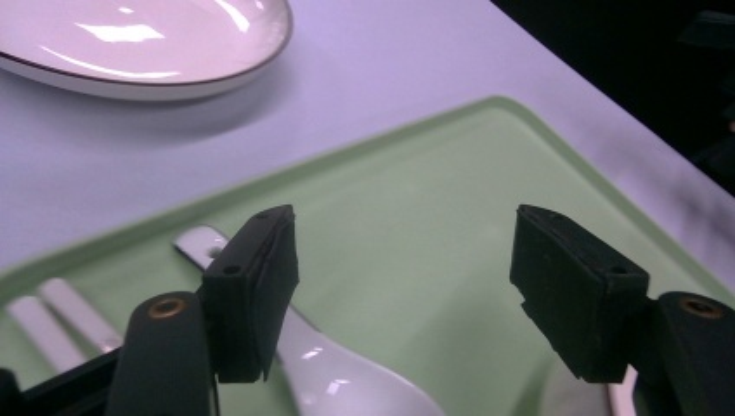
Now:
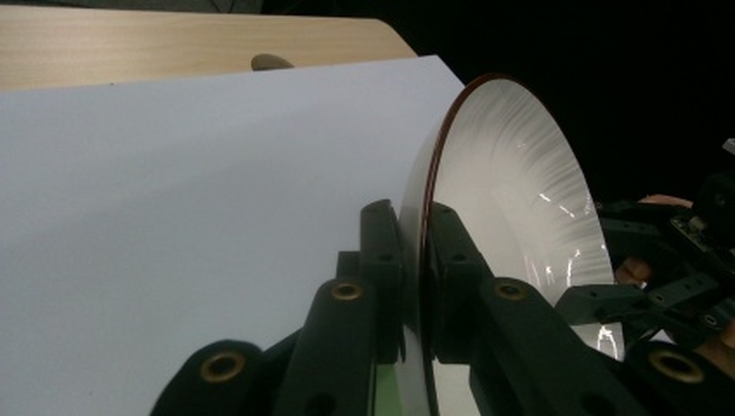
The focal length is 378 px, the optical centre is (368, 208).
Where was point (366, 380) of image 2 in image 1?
on the gripper
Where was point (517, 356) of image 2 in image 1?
on the gripper
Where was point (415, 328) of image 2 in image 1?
on the gripper
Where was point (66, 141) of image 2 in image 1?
out of view
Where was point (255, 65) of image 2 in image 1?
out of view
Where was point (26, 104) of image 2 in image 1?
out of view
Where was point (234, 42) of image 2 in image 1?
out of view
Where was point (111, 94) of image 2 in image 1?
out of view
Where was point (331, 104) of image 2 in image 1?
out of view
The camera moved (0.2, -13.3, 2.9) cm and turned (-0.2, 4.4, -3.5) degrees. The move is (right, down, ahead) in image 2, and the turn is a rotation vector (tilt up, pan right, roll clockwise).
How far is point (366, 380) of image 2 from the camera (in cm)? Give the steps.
Same point in image 1: it moves with the camera, so can't triangulate
Estimated depth ≈ 5.1 cm
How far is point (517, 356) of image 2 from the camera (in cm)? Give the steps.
Same point in image 1: it moves with the camera, so can't triangulate
Estimated depth ≈ 5.5 cm
